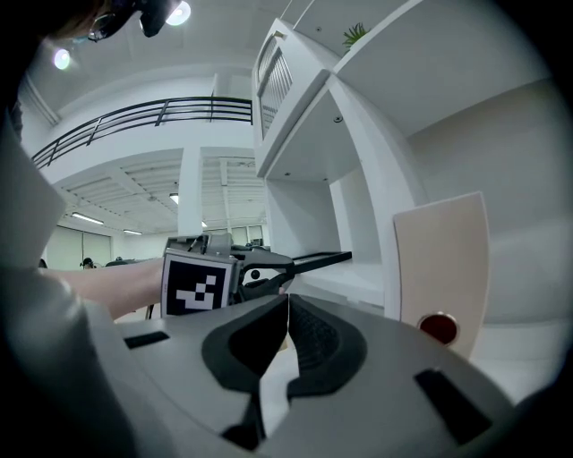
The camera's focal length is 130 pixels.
From the shelf floor near (345, 284) to the spot at pixel (183, 292) it is 15 cm.
Seen from the camera, the spot at pixel (397, 198) lies at a depth of 10 cm.
The nearer to the camera, of the spot at pixel (364, 289) and the shelf floor near (345, 284), is the spot at pixel (364, 289).
The spot at pixel (294, 148) is at a depth of 24 cm.
For the spot at pixel (384, 148) versus the spot at pixel (168, 192), the deeper object is the spot at pixel (168, 192).
In this image, the depth of the spot at pixel (183, 292) is roughly 8 cm.
The estimated depth of the spot at pixel (392, 264) from the camera is 8 cm.
